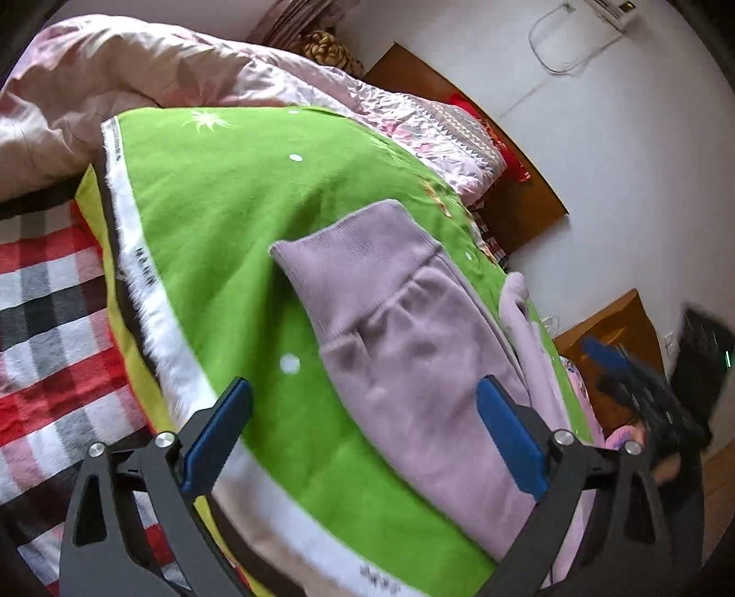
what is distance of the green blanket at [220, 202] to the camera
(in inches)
5.4 inches

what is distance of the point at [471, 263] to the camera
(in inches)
10.9 inches

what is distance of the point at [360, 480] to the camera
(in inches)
4.3 inches

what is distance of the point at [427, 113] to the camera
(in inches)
40.9 inches

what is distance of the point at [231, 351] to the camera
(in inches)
4.3 inches

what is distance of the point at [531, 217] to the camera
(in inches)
51.5 inches

